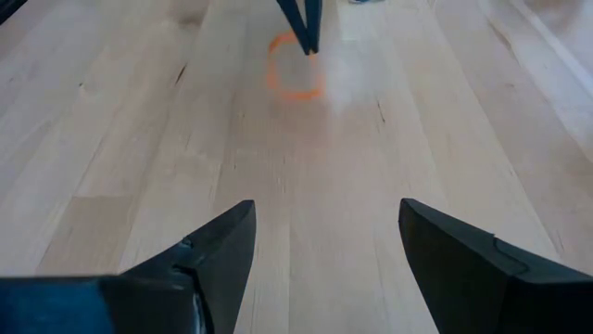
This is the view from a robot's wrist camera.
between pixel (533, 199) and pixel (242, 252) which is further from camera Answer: pixel (533, 199)
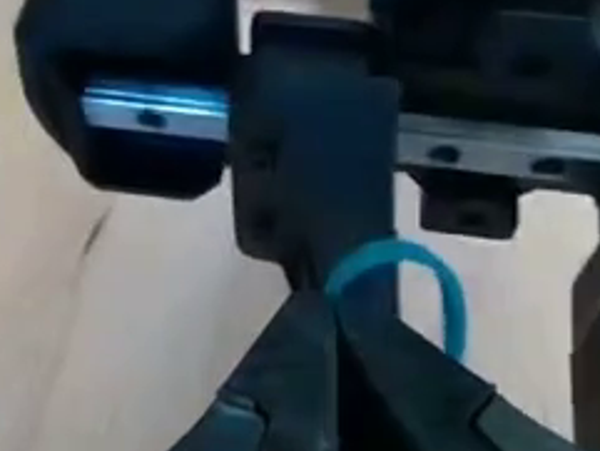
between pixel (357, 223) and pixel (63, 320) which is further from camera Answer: pixel (63, 320)
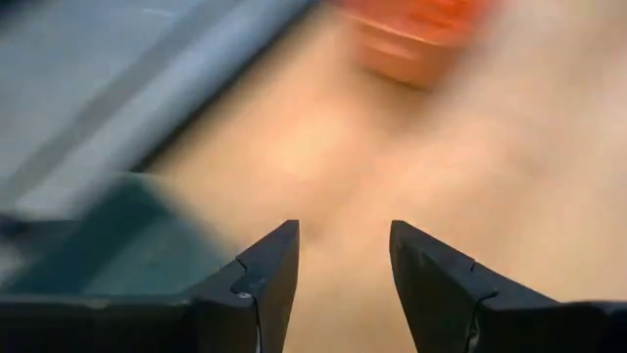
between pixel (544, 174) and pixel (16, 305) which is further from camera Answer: pixel (544, 174)
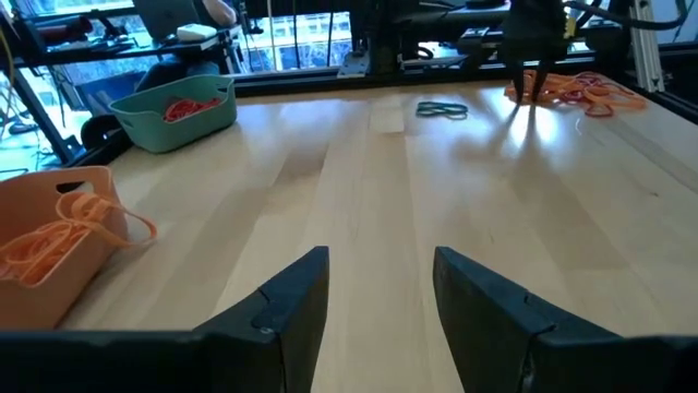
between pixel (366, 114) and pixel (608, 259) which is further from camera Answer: pixel (366, 114)
